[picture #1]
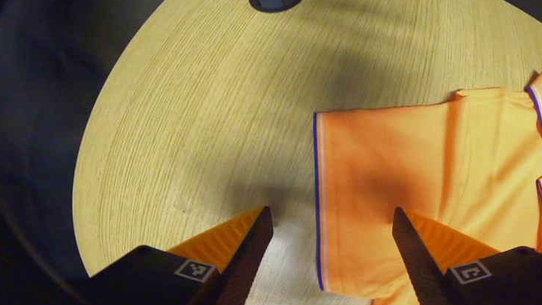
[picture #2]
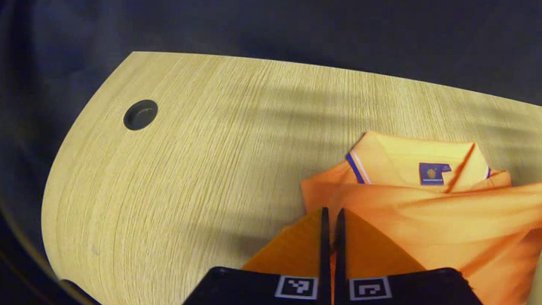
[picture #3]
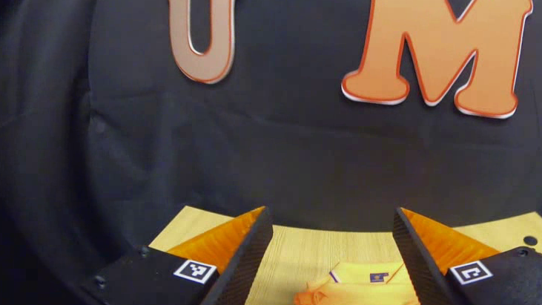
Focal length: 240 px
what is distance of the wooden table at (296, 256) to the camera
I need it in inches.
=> 19.2
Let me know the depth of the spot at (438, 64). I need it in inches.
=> 11.0
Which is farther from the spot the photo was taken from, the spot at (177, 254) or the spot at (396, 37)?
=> spot at (396, 37)
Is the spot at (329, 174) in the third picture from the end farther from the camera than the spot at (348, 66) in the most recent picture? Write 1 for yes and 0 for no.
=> 0
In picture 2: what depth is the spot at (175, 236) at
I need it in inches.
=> 8.8
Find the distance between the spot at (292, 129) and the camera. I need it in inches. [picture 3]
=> 18.0
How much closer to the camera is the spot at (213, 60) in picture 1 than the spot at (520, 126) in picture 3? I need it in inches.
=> 3.5
